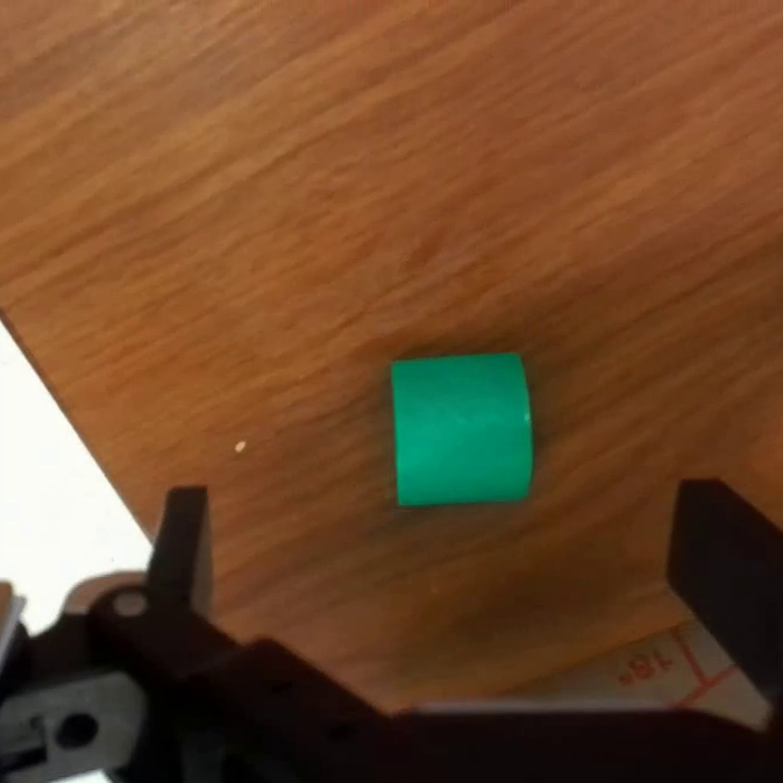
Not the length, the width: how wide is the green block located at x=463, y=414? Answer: ~2.9 centimetres
